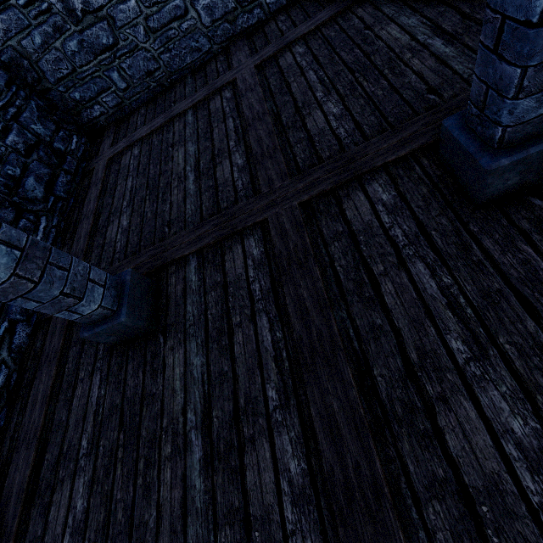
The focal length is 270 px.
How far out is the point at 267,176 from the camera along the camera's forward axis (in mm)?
2850

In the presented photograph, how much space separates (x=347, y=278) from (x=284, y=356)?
73cm

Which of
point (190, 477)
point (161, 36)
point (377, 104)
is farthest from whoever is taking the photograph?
point (161, 36)

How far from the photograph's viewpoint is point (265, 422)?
5.95 feet

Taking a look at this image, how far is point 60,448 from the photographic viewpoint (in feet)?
8.07

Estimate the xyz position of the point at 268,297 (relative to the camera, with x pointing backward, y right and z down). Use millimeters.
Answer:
(-2229, -24, 212)

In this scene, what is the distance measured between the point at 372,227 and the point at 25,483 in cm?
370

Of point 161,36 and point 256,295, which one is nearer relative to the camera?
point 256,295

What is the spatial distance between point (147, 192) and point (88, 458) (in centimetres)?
311

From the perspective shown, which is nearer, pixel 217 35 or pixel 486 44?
pixel 486 44

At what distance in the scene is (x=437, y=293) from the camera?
1.72m

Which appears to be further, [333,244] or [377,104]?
[377,104]

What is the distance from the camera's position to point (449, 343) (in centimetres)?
158

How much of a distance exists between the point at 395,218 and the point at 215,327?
66.5 inches

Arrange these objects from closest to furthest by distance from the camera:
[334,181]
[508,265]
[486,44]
[486,44] → [508,265] → [334,181]

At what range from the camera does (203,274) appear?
267cm

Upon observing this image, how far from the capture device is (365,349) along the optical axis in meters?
1.75

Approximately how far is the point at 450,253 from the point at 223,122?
337 cm

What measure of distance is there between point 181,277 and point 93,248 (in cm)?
189

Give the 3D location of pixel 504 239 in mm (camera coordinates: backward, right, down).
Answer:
(-1693, 1453, -198)

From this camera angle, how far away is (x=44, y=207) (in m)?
4.20

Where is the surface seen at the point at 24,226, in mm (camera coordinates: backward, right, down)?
(-3787, -3450, -621)

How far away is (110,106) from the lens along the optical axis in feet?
17.9
